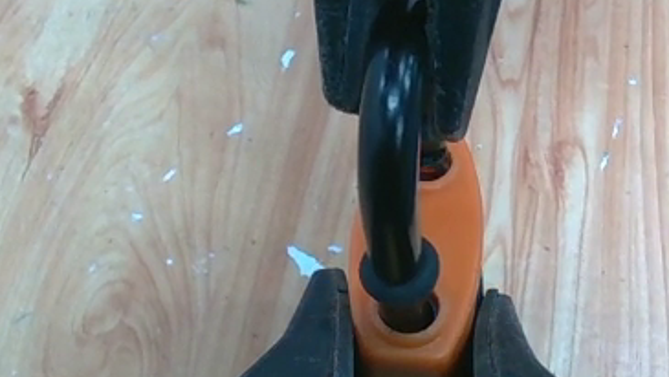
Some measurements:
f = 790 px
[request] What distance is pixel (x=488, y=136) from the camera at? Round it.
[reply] about 0.21 meters
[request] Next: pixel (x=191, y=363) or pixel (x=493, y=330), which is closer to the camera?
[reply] pixel (x=493, y=330)
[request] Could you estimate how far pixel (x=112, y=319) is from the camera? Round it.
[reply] about 0.20 meters
